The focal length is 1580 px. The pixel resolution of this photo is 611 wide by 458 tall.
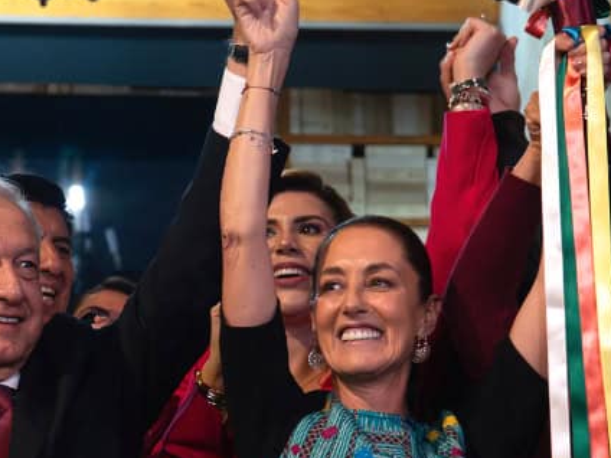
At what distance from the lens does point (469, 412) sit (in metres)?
2.09

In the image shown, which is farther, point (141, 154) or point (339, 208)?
point (141, 154)

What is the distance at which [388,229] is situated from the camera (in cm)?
218

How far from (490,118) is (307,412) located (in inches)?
24.4

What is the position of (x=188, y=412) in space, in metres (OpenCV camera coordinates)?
(-0.17, 0.26, 2.26)

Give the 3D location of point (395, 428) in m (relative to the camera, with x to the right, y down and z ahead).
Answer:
(0.12, 0.26, 2.05)

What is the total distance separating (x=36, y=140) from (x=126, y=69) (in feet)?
2.11

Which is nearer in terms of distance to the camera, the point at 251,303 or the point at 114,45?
the point at 251,303

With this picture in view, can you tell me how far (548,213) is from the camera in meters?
1.98

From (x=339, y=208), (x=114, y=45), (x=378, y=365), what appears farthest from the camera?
(x=114, y=45)

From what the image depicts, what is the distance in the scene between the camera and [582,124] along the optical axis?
201 centimetres

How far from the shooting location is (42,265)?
2.90 metres

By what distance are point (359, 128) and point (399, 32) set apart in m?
0.59

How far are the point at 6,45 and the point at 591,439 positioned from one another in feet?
18.9

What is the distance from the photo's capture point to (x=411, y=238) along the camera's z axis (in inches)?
86.6

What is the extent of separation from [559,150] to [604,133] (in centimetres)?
7

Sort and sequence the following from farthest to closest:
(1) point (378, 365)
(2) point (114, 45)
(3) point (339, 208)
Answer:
(2) point (114, 45) > (3) point (339, 208) > (1) point (378, 365)

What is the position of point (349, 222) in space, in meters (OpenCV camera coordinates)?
(0.06, -0.01, 2.23)

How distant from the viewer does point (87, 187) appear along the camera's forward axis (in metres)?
7.59

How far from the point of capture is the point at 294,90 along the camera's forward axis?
7.83 metres

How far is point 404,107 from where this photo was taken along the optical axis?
7.94 m

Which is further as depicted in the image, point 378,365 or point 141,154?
point 141,154

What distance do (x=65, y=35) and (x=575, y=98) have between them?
554 centimetres
